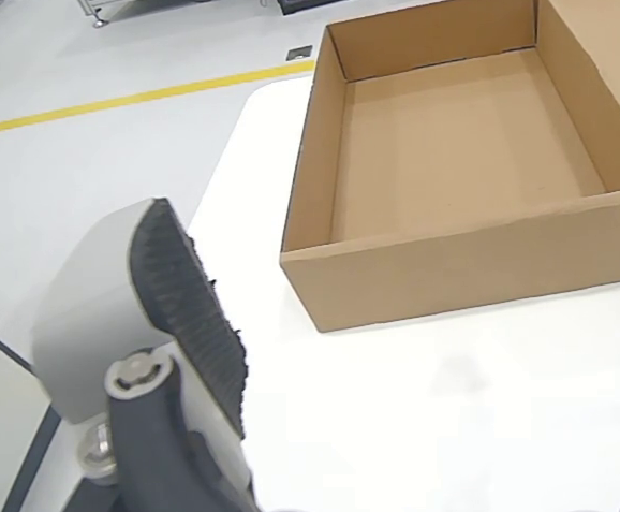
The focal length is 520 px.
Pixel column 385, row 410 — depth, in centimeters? 27.6 cm.
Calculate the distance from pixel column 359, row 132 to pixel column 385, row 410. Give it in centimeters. 26.7 cm.
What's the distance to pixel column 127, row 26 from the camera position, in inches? 126.2 in.
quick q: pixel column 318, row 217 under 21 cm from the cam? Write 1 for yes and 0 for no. 0
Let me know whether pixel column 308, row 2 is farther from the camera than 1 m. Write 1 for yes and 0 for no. 1
